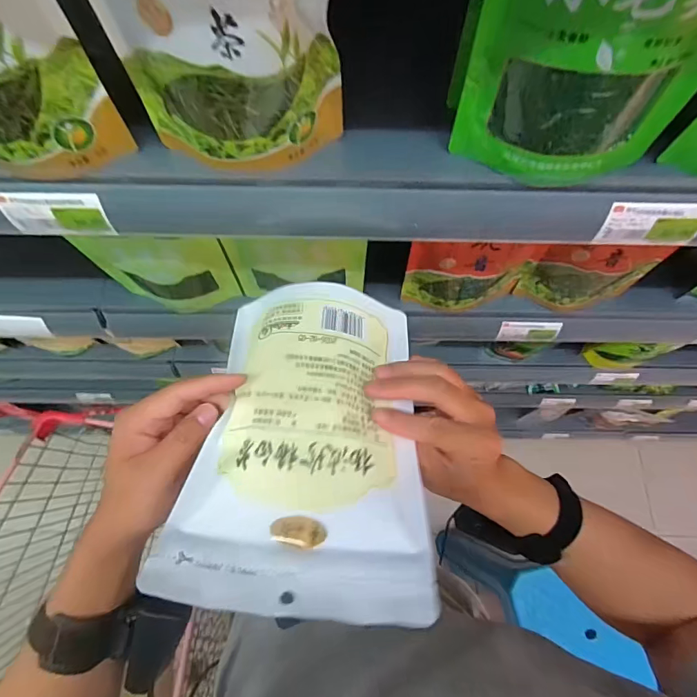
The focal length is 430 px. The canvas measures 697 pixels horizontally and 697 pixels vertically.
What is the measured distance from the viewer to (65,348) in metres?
0.758

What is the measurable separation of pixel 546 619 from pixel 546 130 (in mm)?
903

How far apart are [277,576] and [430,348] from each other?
0.642 m

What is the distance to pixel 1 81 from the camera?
10.01 inches

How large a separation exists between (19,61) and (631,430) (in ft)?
4.729

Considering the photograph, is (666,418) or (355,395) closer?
(355,395)

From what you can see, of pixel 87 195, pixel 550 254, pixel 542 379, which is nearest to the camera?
pixel 87 195

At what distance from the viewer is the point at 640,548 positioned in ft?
1.207

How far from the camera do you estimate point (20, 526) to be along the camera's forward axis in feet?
2.415

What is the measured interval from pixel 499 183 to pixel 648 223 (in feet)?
0.407

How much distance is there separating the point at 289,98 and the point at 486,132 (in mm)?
139

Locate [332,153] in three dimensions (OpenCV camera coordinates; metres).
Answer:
(-0.013, -0.153, 0.337)

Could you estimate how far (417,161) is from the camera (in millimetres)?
342

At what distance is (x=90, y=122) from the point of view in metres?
0.293

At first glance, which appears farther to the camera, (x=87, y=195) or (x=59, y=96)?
(x=87, y=195)

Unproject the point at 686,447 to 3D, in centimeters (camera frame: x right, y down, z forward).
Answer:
(100.1, 29.3, 127.2)

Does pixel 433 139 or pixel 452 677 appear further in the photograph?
pixel 433 139

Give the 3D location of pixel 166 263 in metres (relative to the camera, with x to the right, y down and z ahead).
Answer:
(-0.190, -0.088, 0.449)

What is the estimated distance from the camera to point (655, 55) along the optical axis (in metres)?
0.242

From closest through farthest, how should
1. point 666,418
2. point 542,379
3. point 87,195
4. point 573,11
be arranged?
1. point 573,11
2. point 87,195
3. point 542,379
4. point 666,418

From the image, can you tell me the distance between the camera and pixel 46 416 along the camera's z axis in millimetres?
756

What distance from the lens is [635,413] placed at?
1059 mm

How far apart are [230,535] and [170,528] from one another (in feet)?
0.111
